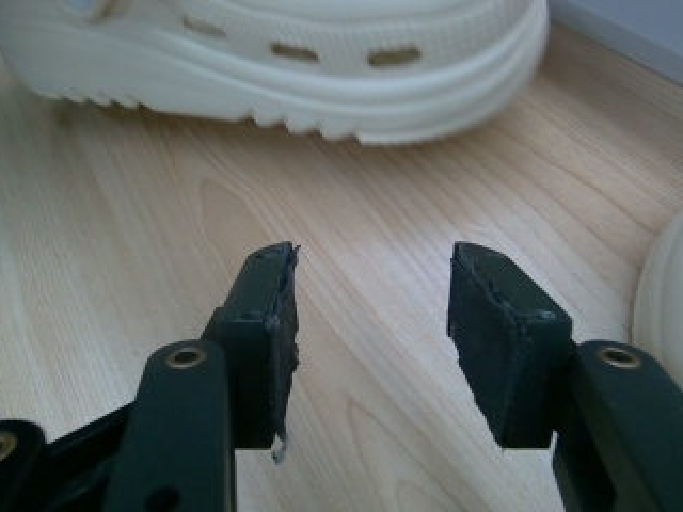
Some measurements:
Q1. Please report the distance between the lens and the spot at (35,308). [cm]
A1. 21 cm

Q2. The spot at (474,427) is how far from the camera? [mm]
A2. 155 mm

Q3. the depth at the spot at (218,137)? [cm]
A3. 24 cm

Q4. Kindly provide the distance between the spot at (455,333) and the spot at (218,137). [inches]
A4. 7 in

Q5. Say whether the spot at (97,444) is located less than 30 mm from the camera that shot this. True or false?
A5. False

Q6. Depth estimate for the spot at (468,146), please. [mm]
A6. 204 mm

